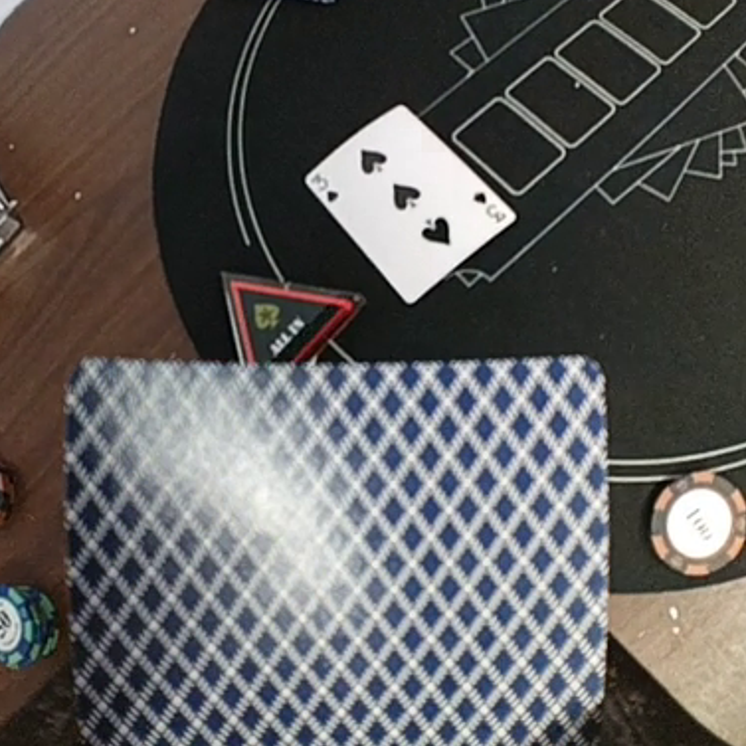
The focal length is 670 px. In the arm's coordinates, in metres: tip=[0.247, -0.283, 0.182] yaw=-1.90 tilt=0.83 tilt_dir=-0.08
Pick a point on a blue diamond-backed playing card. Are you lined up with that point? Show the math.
Blue diamond-backed playing card: pixel (329, 557)
Where the gripper would land, going straight down: (351, 643)
Offset right in the image ≈ 0.006 m (measured in the arm's xy plane; from this camera angle, the point appears left of the landing spot)
Offset up in the image ≈ 0.015 m
Image right, in the arm's axes = (cos(yaw), sin(yaw)) = (cos(-1.90), sin(-1.90)) = (-0.323, -0.946)
Image up, in the arm's axes = (-sin(yaw), cos(yaw)) = (0.946, -0.323)
Move = offset right · image right + offset up · image up = 0.006 · (-0.323, -0.946) + 0.015 · (0.946, -0.323) = (0.012, -0.011) m
Goal = tip + move = (0.247, -0.283) + (0.012, -0.011) = (0.259, -0.294) m
Distance to move = √(0.012² + (-0.011)²) = 0.016 m
Lined up (within 0.02 m)? 0.016 < 0.02, so yes
